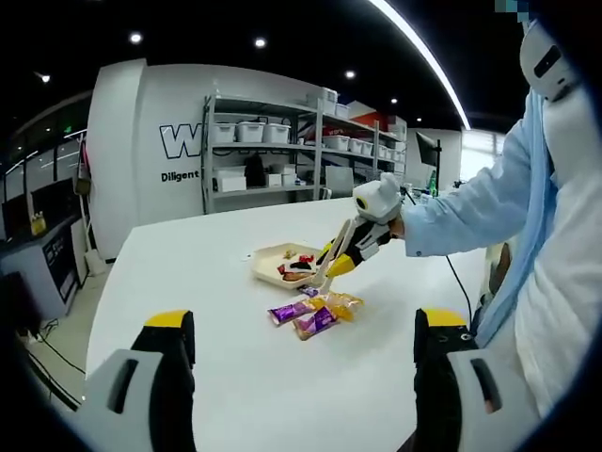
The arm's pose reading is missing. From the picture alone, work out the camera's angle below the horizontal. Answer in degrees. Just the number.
18
